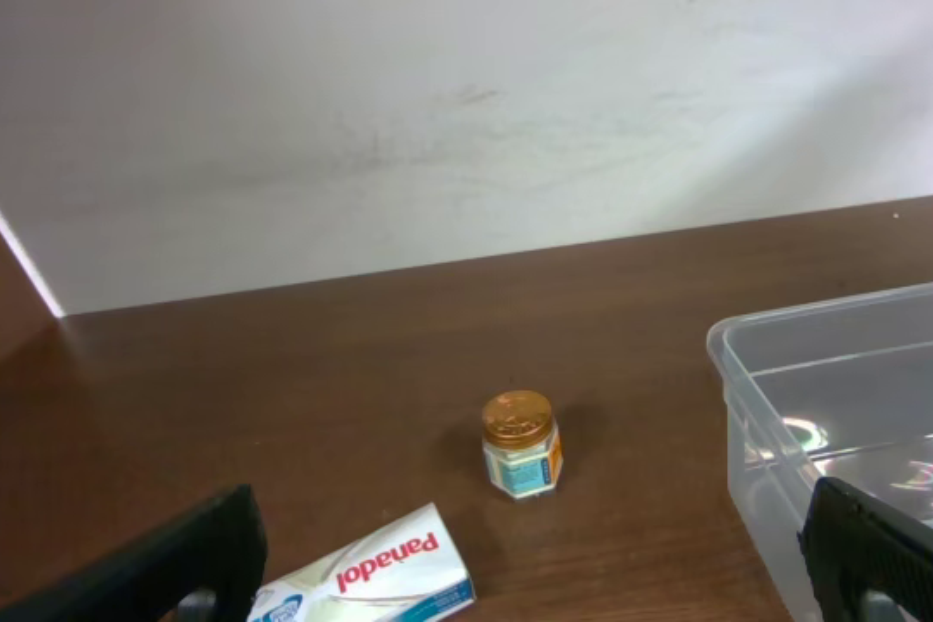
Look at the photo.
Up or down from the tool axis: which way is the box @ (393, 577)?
Down.
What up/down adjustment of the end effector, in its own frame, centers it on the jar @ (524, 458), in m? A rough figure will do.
Down by 0.13 m.
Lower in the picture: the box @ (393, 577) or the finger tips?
The box @ (393, 577).
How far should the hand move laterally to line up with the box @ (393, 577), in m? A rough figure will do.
Left by 0.07 m.
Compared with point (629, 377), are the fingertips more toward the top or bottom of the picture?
Bottom.
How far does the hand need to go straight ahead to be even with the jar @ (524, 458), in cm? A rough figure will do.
~17 cm.
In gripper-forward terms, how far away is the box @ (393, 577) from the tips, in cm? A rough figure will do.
~11 cm.
